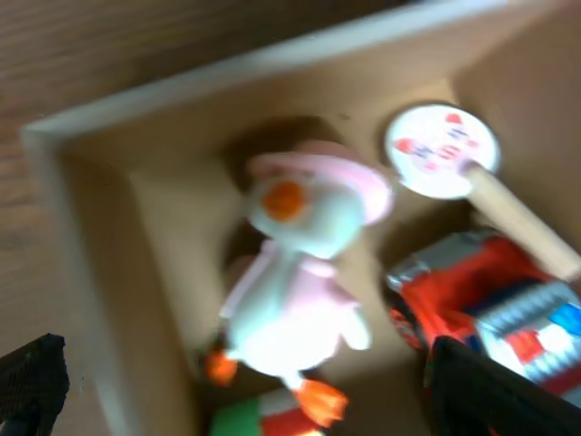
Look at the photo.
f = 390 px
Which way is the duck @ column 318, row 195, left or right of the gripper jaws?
Right
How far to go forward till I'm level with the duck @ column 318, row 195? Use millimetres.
About 78 millimetres
